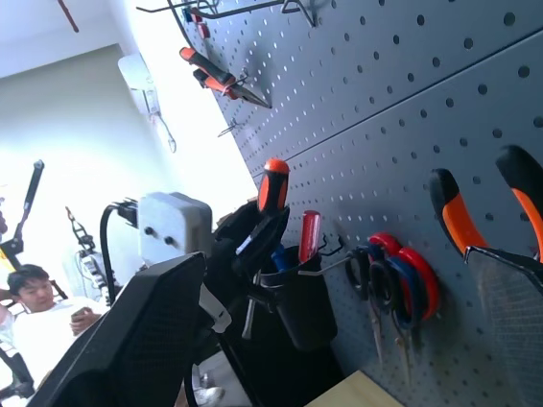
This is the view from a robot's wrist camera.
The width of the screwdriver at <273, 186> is 2.3 cm.
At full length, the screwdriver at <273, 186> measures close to 4.9 cm.
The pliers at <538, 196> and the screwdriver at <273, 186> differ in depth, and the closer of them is the pliers.
